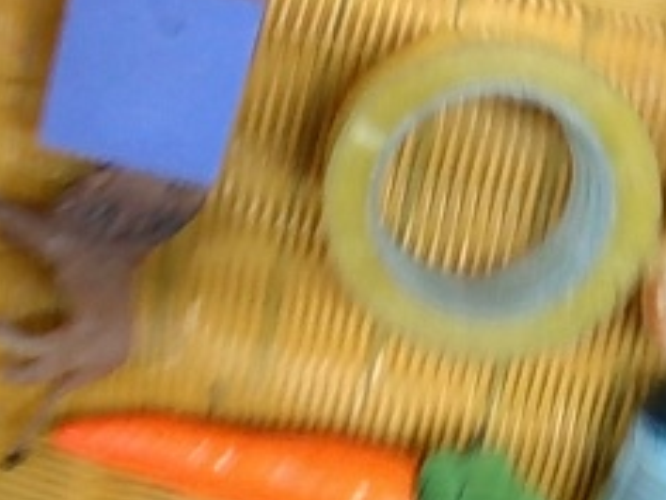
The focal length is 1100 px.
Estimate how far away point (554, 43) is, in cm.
39.4
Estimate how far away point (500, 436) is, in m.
0.431
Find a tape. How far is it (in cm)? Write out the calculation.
Position in the image: (571, 281)
Edge pixels: (325, 189), (663, 209)
Span in pixels = sqrt((663 - 325)**2 + (209 - 189)**2) = 339 px
Actual span ~ 11.5 cm
Depth = focal length * actual span / span in pixels = 1100 * 11.5 / 339 = 37.3 cm
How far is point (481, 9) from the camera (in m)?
0.393
